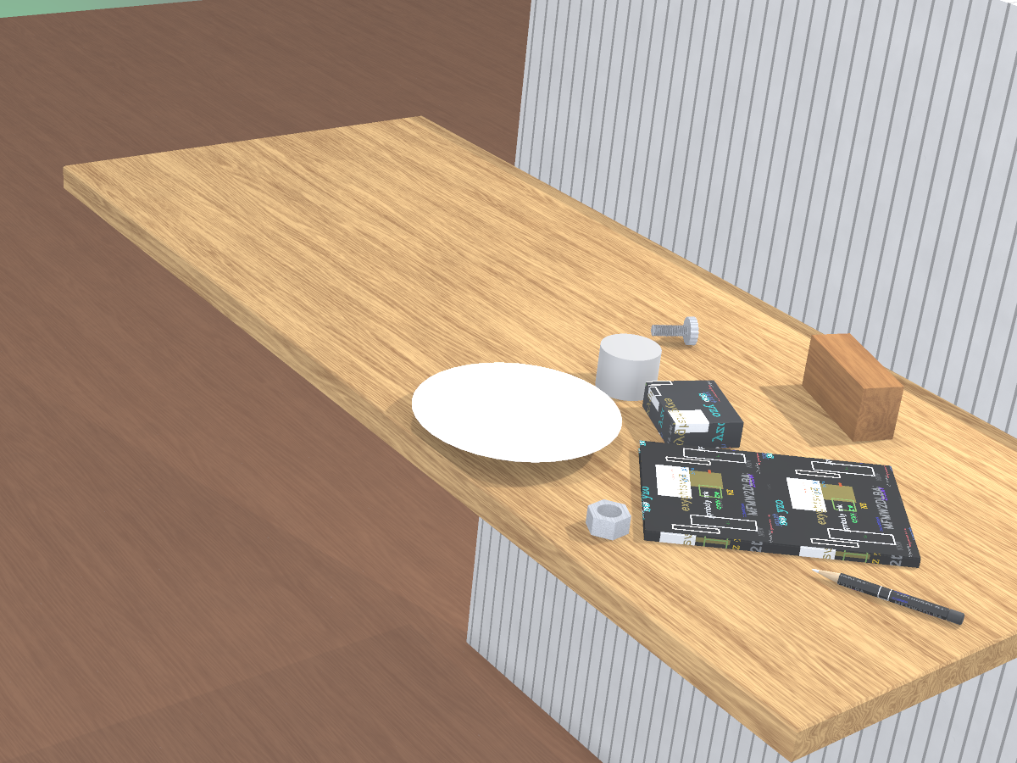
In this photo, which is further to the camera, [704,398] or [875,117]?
[875,117]

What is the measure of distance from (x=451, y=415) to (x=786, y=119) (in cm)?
69.9

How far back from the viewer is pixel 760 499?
148.7cm

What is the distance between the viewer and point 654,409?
160.6 centimetres

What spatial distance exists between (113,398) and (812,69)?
1.918m

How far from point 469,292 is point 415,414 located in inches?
12.85

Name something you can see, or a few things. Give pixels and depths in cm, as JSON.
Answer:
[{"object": "book", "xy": [774, 504], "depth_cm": 148.2}, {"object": "nut", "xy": [608, 520], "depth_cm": 141.8}]

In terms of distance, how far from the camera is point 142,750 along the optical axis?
8.375 ft

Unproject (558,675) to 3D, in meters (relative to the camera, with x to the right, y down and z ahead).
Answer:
(0.076, 0.449, 2.677)

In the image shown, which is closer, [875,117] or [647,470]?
[647,470]

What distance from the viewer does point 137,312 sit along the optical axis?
386.7 cm

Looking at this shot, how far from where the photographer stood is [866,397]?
5.248ft

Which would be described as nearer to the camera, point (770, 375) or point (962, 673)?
point (962, 673)

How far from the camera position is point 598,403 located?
160.2 centimetres

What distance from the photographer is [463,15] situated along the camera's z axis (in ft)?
20.778

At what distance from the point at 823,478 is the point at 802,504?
0.056 m

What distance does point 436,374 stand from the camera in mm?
1614

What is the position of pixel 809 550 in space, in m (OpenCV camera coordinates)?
(0.246, 0.138, 1.426)
